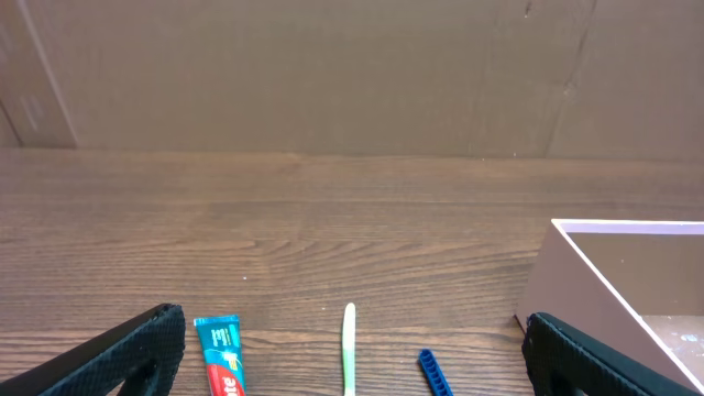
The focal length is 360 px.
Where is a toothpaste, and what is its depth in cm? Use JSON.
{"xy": [218, 329], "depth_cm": 27.9}
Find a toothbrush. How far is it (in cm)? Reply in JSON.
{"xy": [350, 312], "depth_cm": 30.4}
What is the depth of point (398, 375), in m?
0.263
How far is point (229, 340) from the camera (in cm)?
26.9
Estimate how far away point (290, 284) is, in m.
0.341
